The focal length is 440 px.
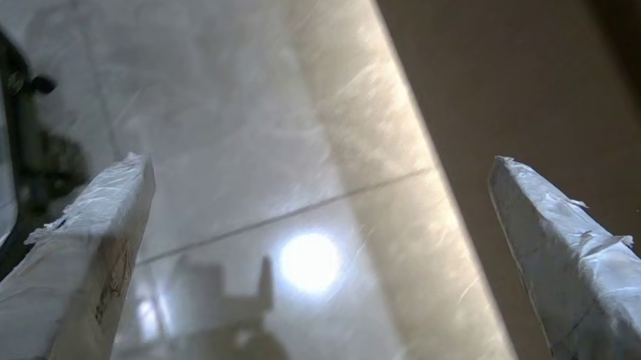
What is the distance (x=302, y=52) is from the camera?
0.776m

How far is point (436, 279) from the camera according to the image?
72.2 cm

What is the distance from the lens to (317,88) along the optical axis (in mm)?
766

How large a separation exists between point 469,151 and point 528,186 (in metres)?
0.378

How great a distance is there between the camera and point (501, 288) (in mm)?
481

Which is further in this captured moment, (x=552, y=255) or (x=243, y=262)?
(x=243, y=262)

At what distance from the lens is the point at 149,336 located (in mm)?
650

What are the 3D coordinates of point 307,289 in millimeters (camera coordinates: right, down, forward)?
(-23, 173, 694)

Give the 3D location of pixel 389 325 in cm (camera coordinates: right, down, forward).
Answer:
(10.7, 23.0, 69.8)

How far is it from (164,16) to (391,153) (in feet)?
1.503

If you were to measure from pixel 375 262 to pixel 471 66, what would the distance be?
38.8cm

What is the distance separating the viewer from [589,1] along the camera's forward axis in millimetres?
275

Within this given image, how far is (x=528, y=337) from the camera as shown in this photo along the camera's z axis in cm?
47.0

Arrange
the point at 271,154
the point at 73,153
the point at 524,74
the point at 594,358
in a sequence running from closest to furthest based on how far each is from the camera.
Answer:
the point at 594,358 → the point at 524,74 → the point at 73,153 → the point at 271,154

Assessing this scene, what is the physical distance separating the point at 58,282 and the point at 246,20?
771 mm

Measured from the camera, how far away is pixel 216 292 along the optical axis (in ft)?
2.215

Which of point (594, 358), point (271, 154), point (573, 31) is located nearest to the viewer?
point (594, 358)

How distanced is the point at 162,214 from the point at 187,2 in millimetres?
376

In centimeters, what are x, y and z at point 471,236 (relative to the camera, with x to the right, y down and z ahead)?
(17.0, 6.5, 51.4)

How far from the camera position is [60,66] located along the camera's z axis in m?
0.719

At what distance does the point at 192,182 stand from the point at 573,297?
0.678m

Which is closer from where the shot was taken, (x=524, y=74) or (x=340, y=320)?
(x=524, y=74)
